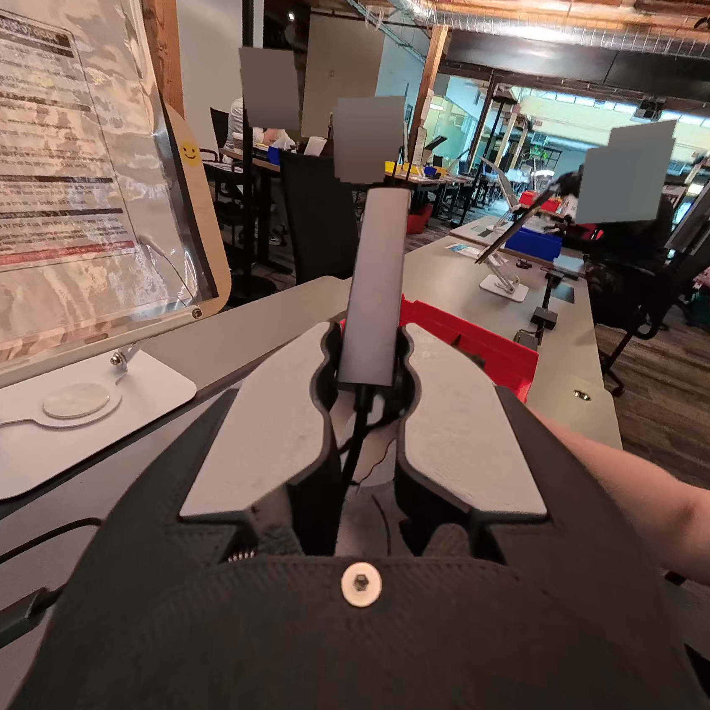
- farther target (point (x=553, y=326), point (x=212, y=318)): point (x=553, y=326)
- point (x=650, y=430) observed depth: 185.5 cm
- closer one (point (x=484, y=382), point (x=544, y=250)): point (x=484, y=382)
- point (x=59, y=144) z-depth: 29.5 cm
- point (x=283, y=259) depth value: 297.7 cm
